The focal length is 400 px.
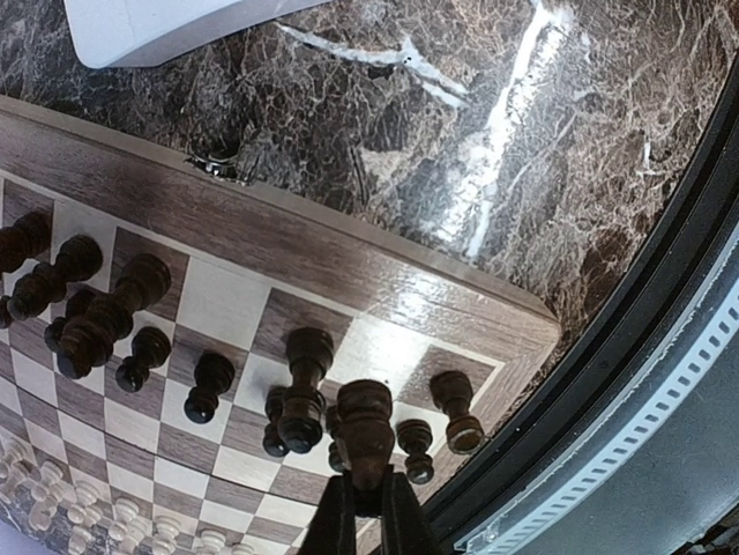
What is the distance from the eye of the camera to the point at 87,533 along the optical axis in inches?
7.27

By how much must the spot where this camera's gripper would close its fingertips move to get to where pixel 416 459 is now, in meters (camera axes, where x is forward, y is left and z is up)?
(0.053, -0.020, -0.017)

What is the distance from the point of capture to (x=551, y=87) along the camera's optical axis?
0.412 ft

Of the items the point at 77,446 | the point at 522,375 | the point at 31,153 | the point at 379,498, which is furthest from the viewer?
the point at 77,446

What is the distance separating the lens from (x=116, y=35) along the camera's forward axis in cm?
8.2

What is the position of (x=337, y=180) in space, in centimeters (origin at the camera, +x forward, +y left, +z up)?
(14.2, 0.8, 3.6)

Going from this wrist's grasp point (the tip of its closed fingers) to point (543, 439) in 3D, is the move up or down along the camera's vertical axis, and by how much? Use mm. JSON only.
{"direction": "down", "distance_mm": 42}

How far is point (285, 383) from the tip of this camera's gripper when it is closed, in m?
0.067

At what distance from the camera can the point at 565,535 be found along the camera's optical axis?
266mm

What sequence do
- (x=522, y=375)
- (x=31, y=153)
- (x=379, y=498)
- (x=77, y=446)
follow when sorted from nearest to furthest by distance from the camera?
(x=379, y=498) < (x=31, y=153) < (x=522, y=375) < (x=77, y=446)

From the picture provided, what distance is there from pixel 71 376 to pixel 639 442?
31.5 cm

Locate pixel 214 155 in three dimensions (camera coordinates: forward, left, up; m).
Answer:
(0.125, 0.050, 0.042)

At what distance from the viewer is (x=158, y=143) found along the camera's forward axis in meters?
0.133

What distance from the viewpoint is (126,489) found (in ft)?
0.627

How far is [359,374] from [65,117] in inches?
6.26

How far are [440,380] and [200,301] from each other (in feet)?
0.311

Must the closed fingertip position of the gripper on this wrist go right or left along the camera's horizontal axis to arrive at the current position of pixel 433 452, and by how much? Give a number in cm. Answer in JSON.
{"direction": "right", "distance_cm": 3.2}

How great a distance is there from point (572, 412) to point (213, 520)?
0.735 feet

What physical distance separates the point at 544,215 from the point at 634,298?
75mm

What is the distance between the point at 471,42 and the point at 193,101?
0.103 metres

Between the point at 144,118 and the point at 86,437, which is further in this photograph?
the point at 86,437

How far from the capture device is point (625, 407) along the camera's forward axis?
195mm

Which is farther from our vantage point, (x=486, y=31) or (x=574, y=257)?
(x=574, y=257)

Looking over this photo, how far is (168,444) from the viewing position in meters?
0.168

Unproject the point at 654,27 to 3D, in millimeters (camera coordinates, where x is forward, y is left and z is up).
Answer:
(110, -123, 105)

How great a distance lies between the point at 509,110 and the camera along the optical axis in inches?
5.12
